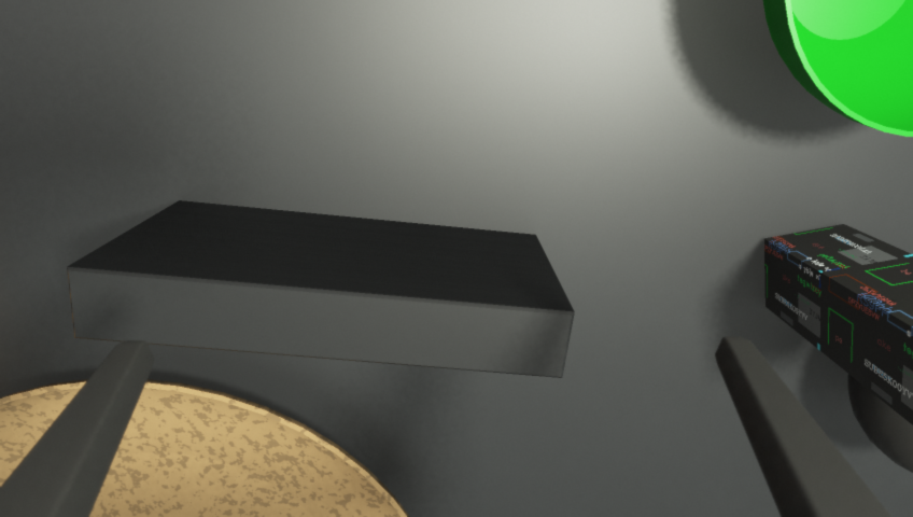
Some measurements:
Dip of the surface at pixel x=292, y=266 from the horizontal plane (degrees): 90
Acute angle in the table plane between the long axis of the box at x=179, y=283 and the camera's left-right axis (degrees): 6
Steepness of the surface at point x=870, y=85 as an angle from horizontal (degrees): 56
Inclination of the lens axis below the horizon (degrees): 71
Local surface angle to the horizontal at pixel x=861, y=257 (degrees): 90
